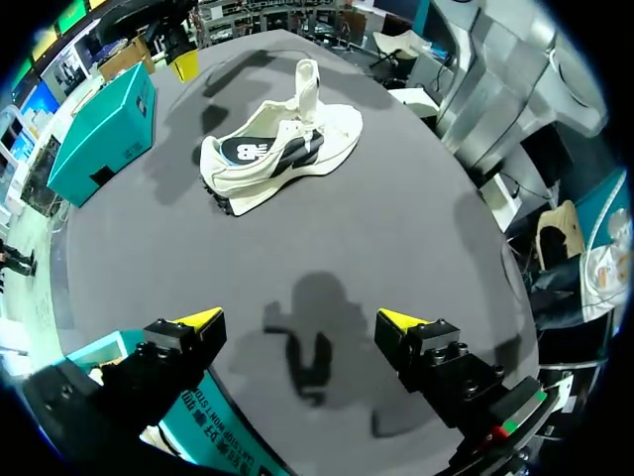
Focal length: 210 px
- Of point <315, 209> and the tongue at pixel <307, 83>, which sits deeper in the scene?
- It would be point <315, 209>.
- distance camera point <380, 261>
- Maybe 11.6 inches.
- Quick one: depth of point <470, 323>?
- About 10.4 inches from the camera.
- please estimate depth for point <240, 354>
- It's roughly 9.6 inches from the lens.
